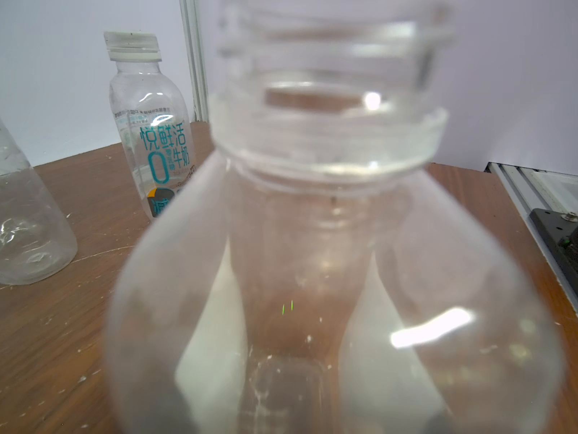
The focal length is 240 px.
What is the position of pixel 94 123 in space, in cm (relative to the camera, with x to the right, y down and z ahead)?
(-37.7, -16.9, 47.5)

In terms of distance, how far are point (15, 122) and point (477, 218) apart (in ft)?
2.27

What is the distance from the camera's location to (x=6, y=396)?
130 millimetres

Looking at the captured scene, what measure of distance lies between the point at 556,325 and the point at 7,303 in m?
0.44

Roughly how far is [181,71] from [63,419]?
666 mm

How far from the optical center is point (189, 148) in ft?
0.85

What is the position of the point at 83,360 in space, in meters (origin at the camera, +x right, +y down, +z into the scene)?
(-0.136, 0.088, 0.150)

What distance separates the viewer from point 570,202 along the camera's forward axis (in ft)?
1.18

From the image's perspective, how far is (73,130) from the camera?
449mm

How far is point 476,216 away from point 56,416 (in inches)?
17.40

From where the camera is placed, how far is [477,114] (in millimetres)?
462

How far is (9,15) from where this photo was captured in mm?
356

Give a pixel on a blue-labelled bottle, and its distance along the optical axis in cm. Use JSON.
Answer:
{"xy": [150, 131], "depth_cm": 22.4}

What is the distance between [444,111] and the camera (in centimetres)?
47.9

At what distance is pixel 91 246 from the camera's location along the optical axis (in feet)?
0.79

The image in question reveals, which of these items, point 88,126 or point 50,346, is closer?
point 50,346

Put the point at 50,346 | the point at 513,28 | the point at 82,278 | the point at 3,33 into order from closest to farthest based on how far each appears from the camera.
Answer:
the point at 50,346 < the point at 82,278 < the point at 3,33 < the point at 513,28

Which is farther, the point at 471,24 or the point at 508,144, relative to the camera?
the point at 508,144
